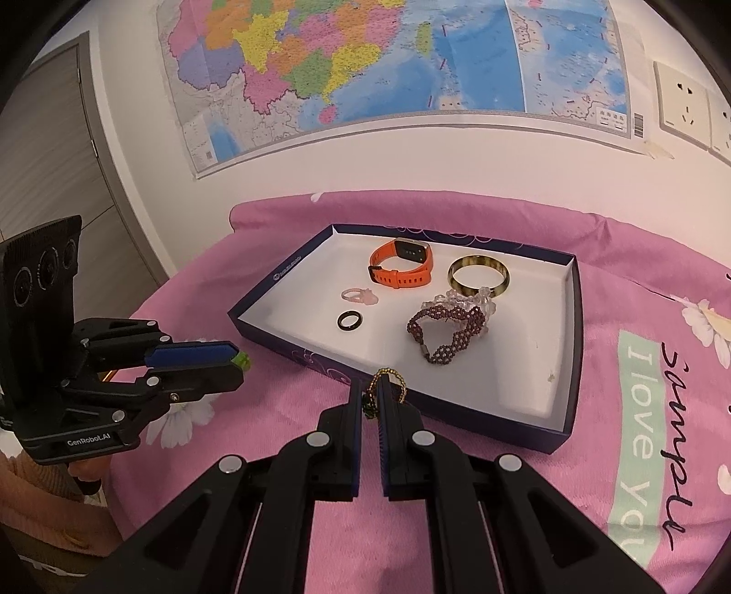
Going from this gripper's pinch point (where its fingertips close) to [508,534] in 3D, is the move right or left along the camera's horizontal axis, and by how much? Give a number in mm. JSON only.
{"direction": "right", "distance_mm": 34}

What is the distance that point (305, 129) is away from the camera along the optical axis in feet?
1.23

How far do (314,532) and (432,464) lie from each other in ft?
0.39

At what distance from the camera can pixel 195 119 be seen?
45.5 cm

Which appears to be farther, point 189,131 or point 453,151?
point 189,131

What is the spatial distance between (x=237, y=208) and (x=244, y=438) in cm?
54.3

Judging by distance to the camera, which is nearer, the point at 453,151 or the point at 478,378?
the point at 478,378

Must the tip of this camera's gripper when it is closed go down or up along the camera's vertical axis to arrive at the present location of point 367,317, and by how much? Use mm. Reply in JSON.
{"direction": "up", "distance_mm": 35}

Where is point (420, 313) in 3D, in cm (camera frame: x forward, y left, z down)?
(22.3, -4.3, -0.2)

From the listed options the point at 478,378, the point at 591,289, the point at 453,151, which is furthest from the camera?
the point at 453,151

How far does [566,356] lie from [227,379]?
228mm

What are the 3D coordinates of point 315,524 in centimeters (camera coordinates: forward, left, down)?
(13.2, 3.1, 12.5)

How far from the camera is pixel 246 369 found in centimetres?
14.6

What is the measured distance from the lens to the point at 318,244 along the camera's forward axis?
1.140 feet

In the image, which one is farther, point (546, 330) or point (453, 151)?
point (453, 151)

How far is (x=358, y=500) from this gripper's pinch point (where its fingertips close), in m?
0.07

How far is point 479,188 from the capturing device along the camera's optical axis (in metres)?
0.31

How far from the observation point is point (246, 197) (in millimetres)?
557

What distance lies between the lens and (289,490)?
57 mm

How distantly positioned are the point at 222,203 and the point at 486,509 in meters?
0.78

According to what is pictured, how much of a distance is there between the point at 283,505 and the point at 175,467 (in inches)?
7.89

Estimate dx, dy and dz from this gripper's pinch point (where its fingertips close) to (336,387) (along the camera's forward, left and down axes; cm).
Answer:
(7.7, 2.4, 1.8)

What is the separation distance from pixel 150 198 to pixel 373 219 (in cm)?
112.5

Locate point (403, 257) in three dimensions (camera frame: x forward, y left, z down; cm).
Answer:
(30.9, -4.1, -6.5)

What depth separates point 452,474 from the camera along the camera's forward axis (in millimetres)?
62

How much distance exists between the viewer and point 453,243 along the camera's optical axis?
0.927ft

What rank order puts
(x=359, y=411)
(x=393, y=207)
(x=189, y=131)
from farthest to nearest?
(x=189, y=131), (x=393, y=207), (x=359, y=411)
